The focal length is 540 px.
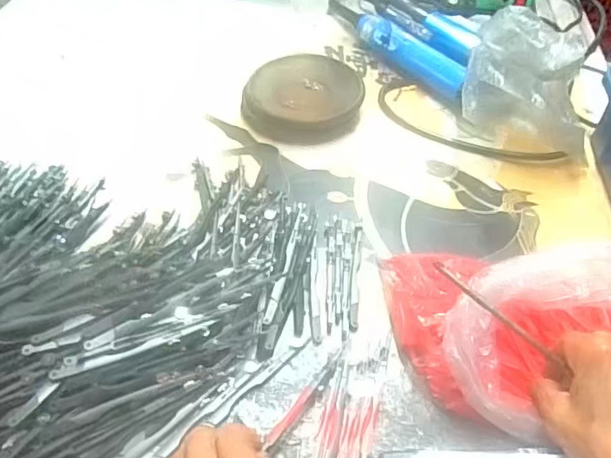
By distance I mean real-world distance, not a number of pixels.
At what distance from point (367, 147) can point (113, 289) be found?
0.28 m

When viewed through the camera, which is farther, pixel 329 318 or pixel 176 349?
pixel 329 318

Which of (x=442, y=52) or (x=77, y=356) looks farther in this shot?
(x=442, y=52)

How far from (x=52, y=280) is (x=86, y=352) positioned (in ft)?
0.23

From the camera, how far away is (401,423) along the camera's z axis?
13.80 inches

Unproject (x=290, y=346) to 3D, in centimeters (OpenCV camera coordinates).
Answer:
(-1.0, 8.3, 38.1)

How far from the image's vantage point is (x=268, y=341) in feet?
1.22

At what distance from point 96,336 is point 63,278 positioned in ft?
0.19

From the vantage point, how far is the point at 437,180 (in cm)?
50.0

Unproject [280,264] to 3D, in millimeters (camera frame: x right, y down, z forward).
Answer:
(-18, 26, 403)

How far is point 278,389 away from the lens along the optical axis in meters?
0.36

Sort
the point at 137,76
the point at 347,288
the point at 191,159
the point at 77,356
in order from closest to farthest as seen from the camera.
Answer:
the point at 77,356 < the point at 347,288 < the point at 191,159 < the point at 137,76

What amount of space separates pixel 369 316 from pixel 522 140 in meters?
0.26

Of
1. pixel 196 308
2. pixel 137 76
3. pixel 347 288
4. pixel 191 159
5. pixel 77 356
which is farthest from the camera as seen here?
pixel 137 76

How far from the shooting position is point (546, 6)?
722mm

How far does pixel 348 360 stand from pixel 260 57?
1.243 ft

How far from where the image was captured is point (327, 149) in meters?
0.52

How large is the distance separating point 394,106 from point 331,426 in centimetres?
34.6

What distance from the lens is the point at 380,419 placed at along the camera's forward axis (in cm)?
35.2

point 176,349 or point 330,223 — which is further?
point 330,223

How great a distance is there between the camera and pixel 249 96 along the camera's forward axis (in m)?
0.54

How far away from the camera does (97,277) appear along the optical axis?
369 mm

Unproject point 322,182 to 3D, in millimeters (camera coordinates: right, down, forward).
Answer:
(15, -42, 491)
